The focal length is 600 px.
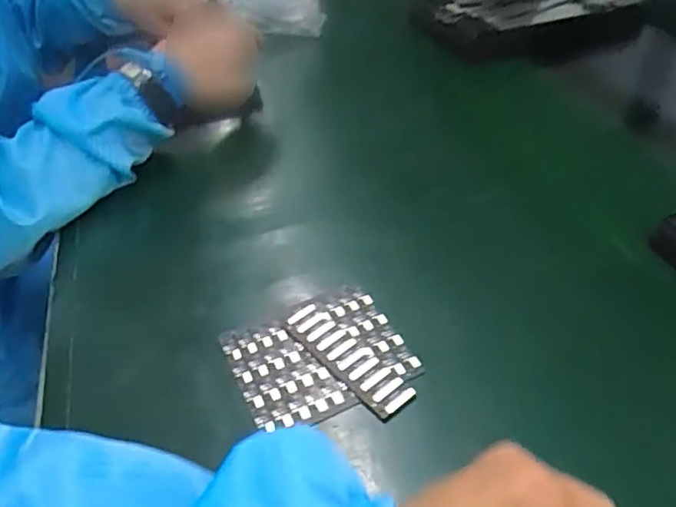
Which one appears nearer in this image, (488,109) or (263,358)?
(263,358)

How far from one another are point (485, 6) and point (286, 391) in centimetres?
62.5

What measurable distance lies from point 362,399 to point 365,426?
0.017 metres

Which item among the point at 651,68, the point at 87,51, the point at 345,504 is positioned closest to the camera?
the point at 345,504

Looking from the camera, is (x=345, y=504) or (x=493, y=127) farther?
(x=493, y=127)

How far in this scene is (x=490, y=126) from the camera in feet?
2.374

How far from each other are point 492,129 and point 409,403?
482mm

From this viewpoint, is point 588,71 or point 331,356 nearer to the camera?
point 331,356

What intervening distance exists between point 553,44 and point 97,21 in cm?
56.7

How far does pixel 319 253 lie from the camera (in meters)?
0.479

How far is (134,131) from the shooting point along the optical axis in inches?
20.52

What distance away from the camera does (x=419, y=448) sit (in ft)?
1.048

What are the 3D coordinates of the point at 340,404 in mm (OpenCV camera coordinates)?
(2, 85, 339)

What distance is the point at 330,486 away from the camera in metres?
0.247

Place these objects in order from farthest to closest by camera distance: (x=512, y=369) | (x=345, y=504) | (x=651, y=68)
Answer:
(x=651, y=68), (x=512, y=369), (x=345, y=504)

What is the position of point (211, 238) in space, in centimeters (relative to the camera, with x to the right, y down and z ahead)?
(-9.7, -1.2, 46.5)

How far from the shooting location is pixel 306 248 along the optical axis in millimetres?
482

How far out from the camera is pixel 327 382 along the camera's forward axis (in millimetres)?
350

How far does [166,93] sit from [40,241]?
6.64 inches

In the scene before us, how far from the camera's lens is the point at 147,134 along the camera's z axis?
52.9 centimetres

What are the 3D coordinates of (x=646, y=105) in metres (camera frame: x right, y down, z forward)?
(0.571, -0.274, 1.119)

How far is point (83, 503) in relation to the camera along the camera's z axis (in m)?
0.244

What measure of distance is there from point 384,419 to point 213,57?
67.6 cm
